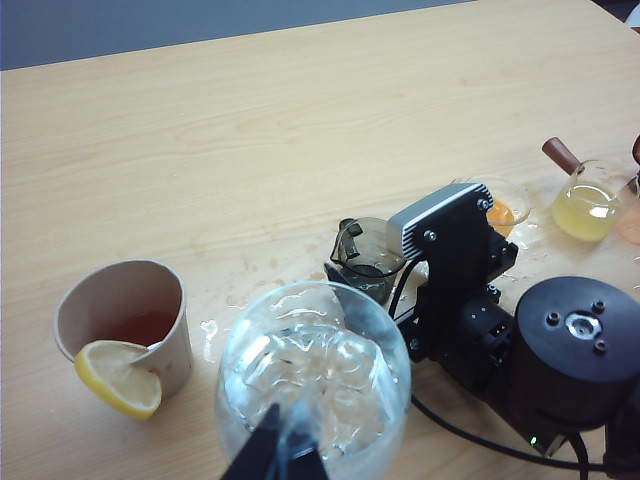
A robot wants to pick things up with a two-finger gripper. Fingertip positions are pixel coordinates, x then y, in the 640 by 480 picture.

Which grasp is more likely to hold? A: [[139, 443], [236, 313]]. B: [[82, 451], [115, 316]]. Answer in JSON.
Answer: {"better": "B", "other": "slips"}

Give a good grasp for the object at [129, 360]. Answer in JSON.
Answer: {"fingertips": [[52, 322], [191, 348]]}

